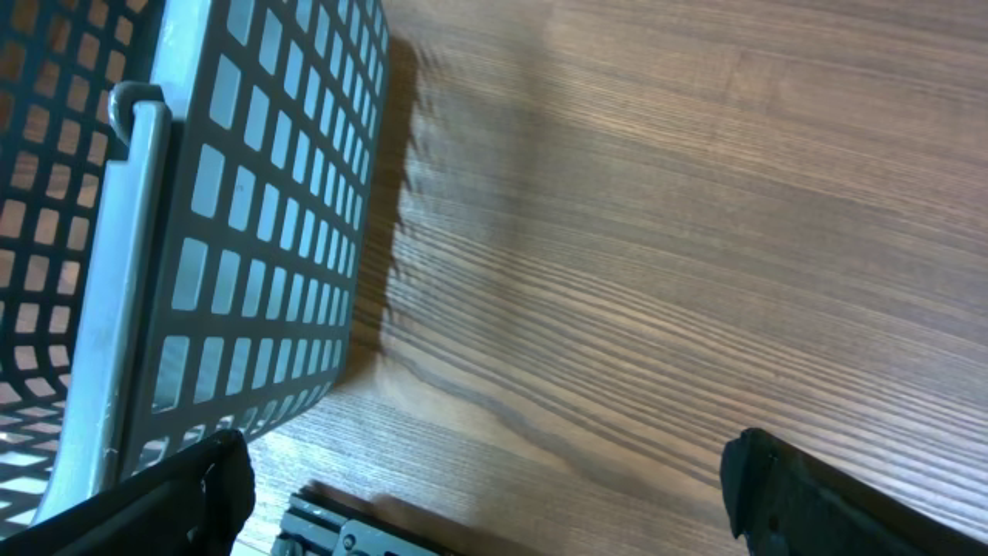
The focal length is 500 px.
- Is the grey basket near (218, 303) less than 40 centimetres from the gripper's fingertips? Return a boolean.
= true
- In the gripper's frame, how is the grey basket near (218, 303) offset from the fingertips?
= 11.3 centimetres to the left / 2.7 centimetres down / 10.9 centimetres forward
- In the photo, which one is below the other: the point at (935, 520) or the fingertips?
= the point at (935, 520)
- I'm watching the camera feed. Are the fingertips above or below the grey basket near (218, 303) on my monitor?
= below
